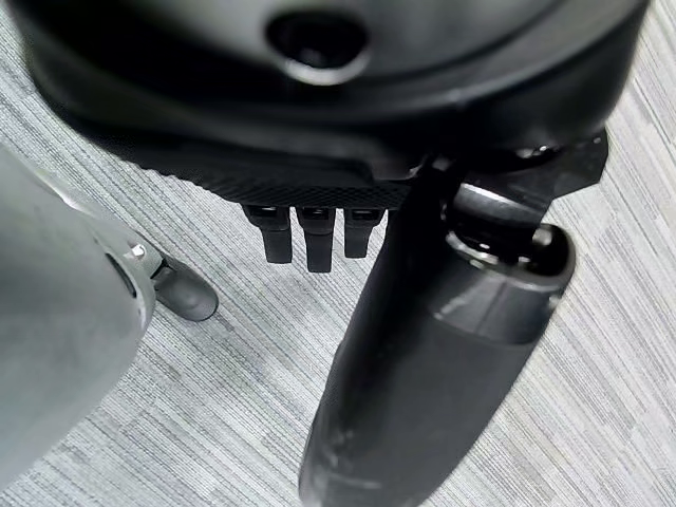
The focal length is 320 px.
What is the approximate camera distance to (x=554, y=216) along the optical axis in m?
0.700

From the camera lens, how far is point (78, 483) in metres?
0.502

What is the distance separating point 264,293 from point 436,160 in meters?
0.531

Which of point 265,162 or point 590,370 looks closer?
point 265,162

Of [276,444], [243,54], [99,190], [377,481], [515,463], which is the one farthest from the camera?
[515,463]

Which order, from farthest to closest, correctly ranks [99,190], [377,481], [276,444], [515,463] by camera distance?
[515,463]
[276,444]
[99,190]
[377,481]

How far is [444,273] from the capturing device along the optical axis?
0.198 ft

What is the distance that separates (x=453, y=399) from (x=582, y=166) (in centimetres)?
5.4

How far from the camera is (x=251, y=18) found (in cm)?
4.7

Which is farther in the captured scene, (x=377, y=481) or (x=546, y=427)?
(x=546, y=427)

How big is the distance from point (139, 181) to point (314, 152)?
0.555 m

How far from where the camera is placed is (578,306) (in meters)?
0.749

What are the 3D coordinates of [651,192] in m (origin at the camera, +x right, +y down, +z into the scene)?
(0.734, -0.181, 0.789)

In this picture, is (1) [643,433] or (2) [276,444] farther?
(1) [643,433]

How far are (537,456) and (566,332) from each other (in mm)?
302

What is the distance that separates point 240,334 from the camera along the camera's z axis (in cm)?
55.4

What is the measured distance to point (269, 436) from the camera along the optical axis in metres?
0.582

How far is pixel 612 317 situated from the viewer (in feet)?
2.590

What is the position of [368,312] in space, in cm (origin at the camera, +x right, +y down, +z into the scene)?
(0.4, 1.1, 7.9)

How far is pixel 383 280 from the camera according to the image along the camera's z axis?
0.073 meters

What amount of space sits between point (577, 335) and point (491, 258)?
874 millimetres

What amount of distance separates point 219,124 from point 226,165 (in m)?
0.011

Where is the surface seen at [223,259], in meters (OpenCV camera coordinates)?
(-0.217, -0.012, 0.539)
